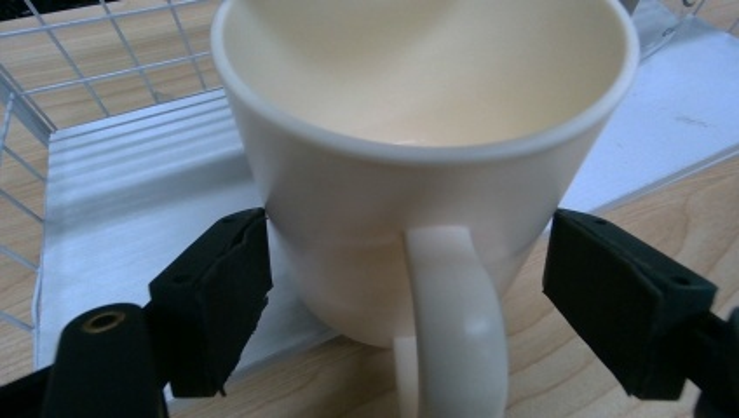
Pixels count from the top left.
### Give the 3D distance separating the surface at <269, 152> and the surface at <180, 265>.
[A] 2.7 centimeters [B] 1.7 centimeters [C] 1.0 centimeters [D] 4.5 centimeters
[A] 2.7 centimeters

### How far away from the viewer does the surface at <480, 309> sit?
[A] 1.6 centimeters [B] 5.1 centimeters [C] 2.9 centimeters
[B] 5.1 centimeters

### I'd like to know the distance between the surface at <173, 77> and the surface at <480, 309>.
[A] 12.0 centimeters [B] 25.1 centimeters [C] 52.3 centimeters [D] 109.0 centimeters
[B] 25.1 centimeters

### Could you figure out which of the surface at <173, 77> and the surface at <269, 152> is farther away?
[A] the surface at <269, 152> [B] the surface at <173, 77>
[B] the surface at <173, 77>

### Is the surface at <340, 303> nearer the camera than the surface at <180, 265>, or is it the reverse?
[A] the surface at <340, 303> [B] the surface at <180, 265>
[B] the surface at <180, 265>

